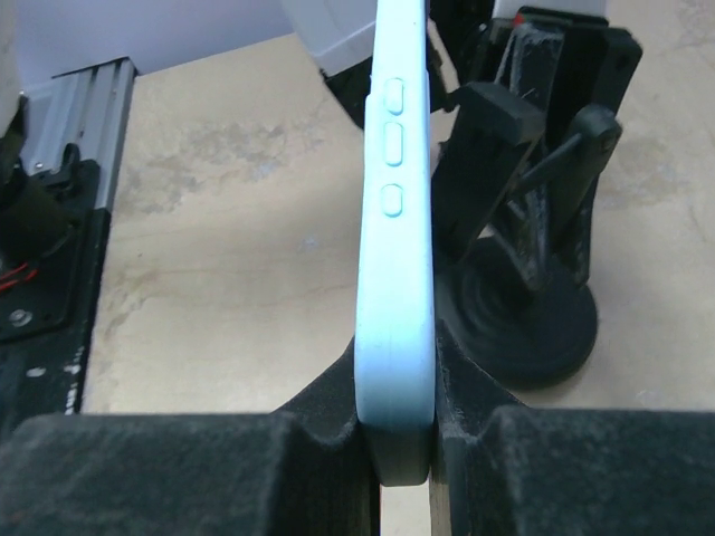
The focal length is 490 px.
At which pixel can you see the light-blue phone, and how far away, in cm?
[394,222], 8.0 cm

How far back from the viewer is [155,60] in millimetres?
651

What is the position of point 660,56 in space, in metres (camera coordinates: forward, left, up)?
(0.442, -0.295, 0.207)

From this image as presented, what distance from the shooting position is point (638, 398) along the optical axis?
27.5 cm

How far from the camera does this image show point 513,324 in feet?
0.99

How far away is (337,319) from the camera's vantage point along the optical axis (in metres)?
0.36

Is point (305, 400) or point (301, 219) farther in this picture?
point (301, 219)

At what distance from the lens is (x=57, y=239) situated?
447 mm

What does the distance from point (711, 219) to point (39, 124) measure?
27.12 inches

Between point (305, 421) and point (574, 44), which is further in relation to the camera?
point (574, 44)

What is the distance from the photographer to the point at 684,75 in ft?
1.38

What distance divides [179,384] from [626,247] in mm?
337

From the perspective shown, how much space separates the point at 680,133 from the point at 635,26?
168mm

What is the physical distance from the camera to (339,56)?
292 millimetres

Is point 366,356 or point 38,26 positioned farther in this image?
point 38,26

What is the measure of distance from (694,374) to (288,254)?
0.30m

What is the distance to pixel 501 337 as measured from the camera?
30.0 centimetres

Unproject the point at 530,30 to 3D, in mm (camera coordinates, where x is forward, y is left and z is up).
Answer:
(207, -76, 105)
